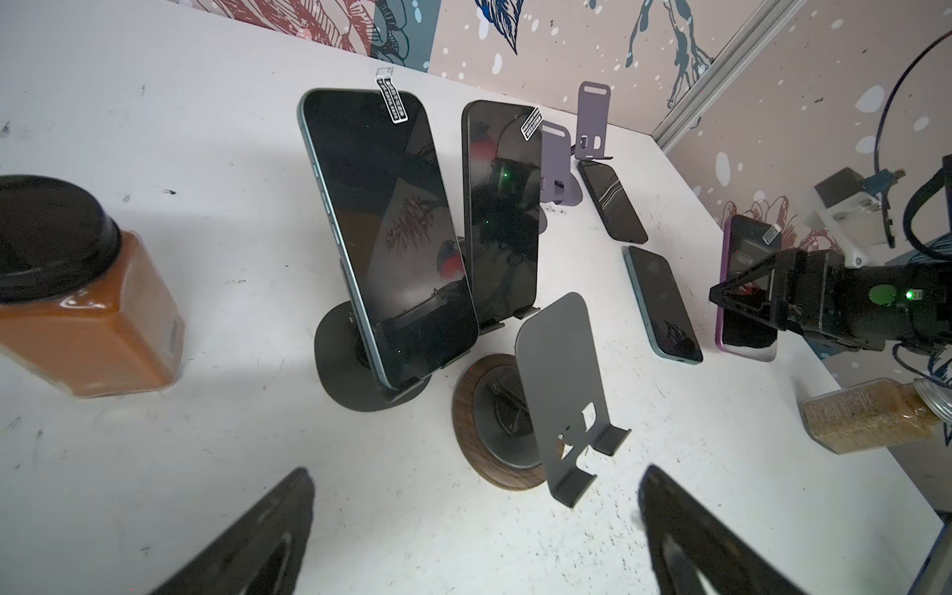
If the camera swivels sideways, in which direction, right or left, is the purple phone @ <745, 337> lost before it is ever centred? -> left
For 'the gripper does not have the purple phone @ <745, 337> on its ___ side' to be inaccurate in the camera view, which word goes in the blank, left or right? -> right
